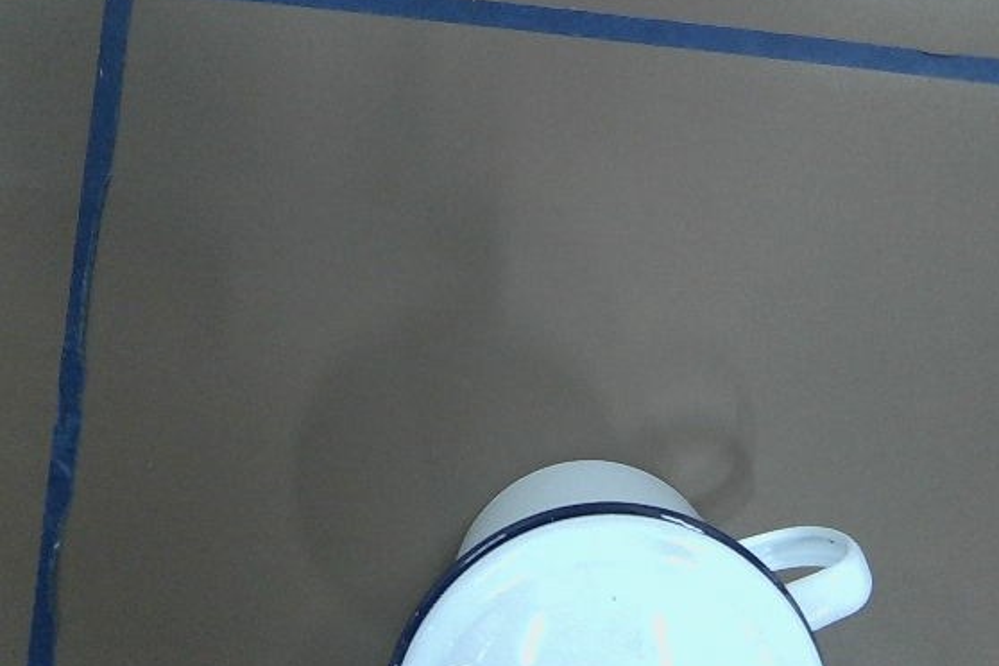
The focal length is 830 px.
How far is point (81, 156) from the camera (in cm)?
30.0
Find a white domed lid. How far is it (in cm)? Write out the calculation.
Position in the image: (631, 611)
Edges: (418, 611), (797, 611)
Size in the image = 797 - 418 = 379 px
True size ≈ 9.0 cm
Depth = focal length × true size / size in the image = 830 × 9.0 / 379 = 19.7 cm
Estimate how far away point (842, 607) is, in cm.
23.3
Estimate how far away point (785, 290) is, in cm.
30.7
